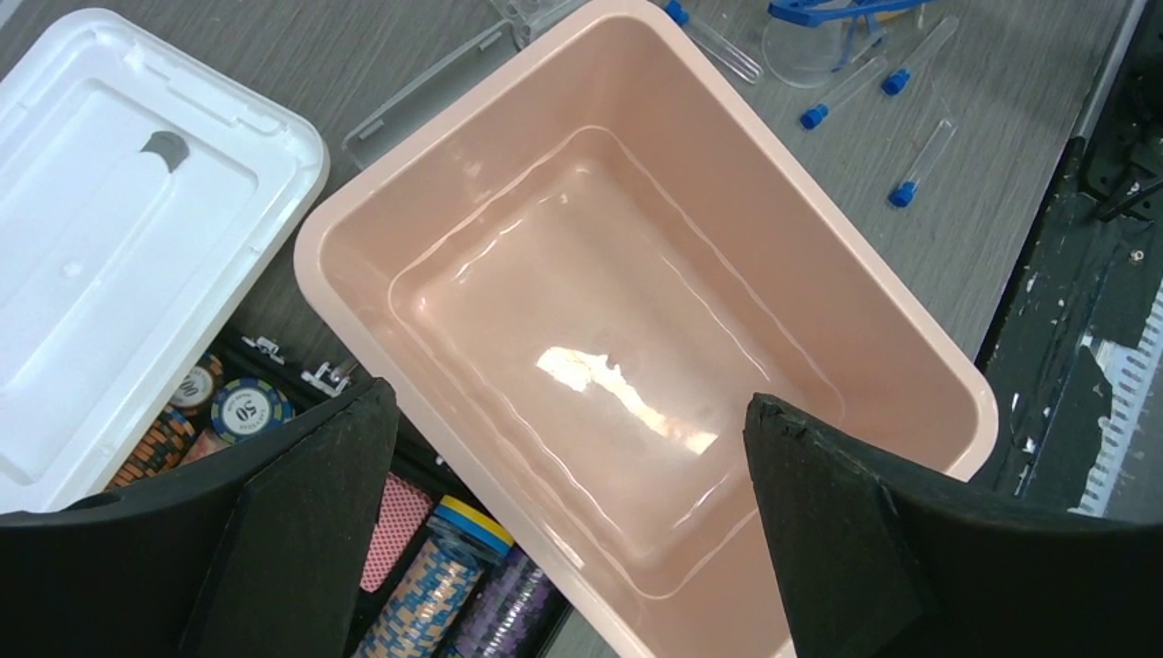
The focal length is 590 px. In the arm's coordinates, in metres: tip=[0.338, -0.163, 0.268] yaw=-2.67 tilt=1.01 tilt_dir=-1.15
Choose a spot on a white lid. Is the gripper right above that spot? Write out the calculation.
White lid: pixel (139, 243)
Where the gripper would land: (541, 409)
Offset right in the image: about -0.244 m
Offset up in the image: about 0.098 m
Image right, in the arm's axes = (cos(yaw), sin(yaw)) = (cos(-2.67), sin(-2.67)) = (-0.891, -0.454)
Image up, in the arm's axes = (-sin(yaw), cos(yaw)) = (0.454, -0.891)
Move = offset right * image right + offset up * image up = -0.244 * (-0.891, -0.454) + 0.098 * (0.454, -0.891) = (0.262, 0.023) m
New position = tip + move = (0.338, -0.163) + (0.262, 0.023) = (0.600, -0.140) m
Distance to move = sqrt(0.262^2 + 0.023^2) = 0.263 m
Lined up (within 0.02 m)? 0.263 >= 0.02, so no
